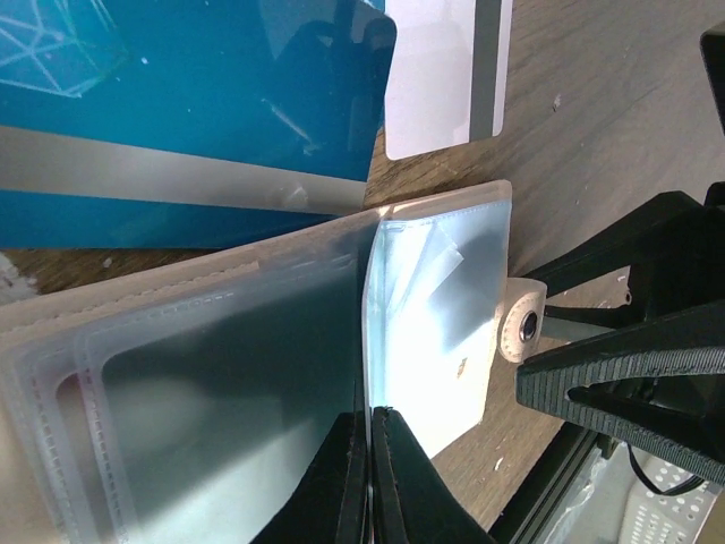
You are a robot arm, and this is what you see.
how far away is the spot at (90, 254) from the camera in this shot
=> Roughly 0.073 metres.
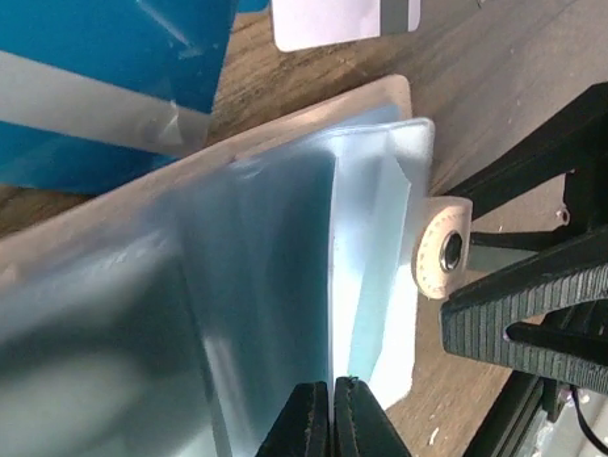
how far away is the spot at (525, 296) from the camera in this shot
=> Roughly 0.113 metres.
